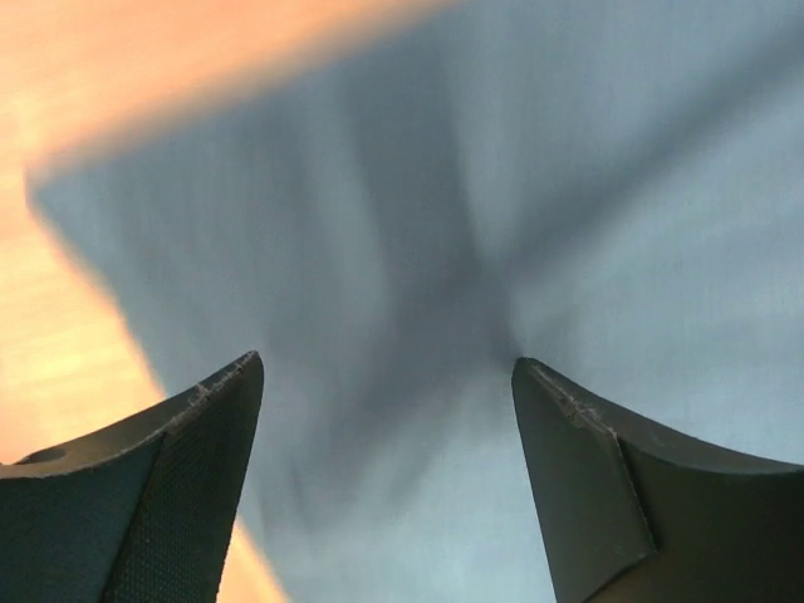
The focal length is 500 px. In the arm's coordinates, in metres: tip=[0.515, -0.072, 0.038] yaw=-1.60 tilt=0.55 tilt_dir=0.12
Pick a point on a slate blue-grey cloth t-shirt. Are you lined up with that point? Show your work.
Slate blue-grey cloth t-shirt: at (550, 181)
Spot straight below the gripper: (396, 344)
Error right in the image ≈ 0.043 m
Error up in the image ≈ 0.053 m
Image right, in the arm's axes = (cos(yaw), sin(yaw)) = (cos(-1.60), sin(-1.60)) = (-0.029, -1.000)
Image up, in the arm's axes = (-sin(yaw), cos(yaw)) = (1.000, -0.029)
Move = error right · image right + error up · image up = 0.043 · (-0.029, -1.000) + 0.053 · (1.000, -0.029) = (0.052, -0.045) m
New position = tip + move = (0.515, -0.072) + (0.052, -0.045) = (0.567, -0.117) m
Distance to move = √(0.052² + (-0.045)²) = 0.069 m
Lined up (within 0.02 m)? 0.069 ≥ 0.02, so no
